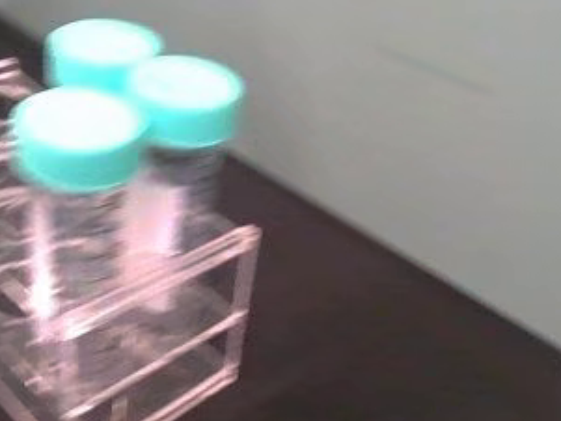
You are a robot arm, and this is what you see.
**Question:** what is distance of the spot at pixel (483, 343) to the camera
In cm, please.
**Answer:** 32.5cm.

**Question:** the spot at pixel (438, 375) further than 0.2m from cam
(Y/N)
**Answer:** Y.

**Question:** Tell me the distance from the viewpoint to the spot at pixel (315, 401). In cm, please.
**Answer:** 28.9cm.

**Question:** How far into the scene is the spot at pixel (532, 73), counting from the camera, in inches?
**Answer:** 23.1in.

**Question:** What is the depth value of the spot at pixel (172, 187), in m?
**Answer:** 0.226m.

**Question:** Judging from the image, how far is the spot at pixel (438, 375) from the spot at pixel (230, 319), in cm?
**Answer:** 9.8cm.

